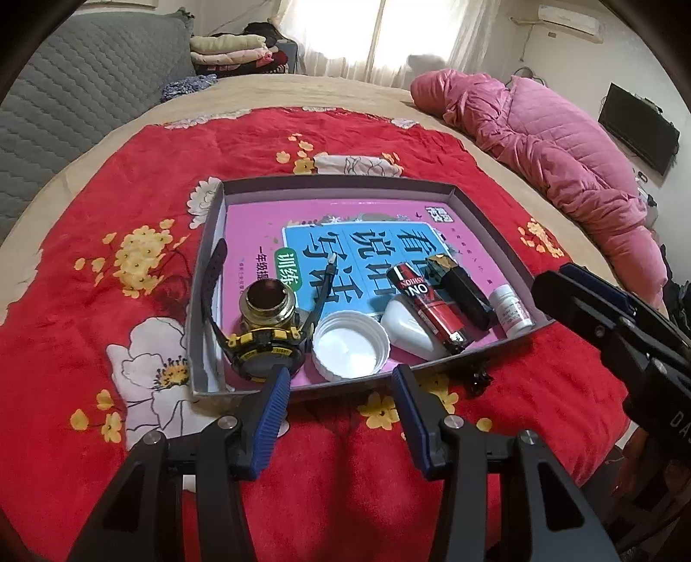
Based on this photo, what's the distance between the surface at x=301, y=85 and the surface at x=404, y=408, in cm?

132.2 cm

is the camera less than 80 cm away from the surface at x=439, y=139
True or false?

true

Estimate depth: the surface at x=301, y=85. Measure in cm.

89.7 cm

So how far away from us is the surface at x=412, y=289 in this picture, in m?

0.183 m

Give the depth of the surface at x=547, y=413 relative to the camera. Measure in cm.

17.1 cm

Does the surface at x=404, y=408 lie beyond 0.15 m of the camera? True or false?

false

